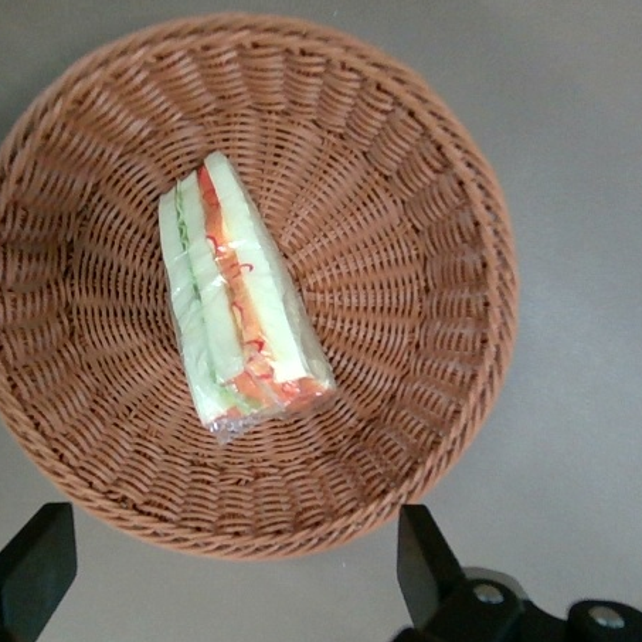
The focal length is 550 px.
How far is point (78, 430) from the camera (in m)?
0.33
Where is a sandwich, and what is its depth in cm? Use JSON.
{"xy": [235, 308], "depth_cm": 23.4}
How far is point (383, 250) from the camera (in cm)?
32.1
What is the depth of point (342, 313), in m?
0.32
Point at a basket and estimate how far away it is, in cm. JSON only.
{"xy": [420, 173], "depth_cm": 29.6}
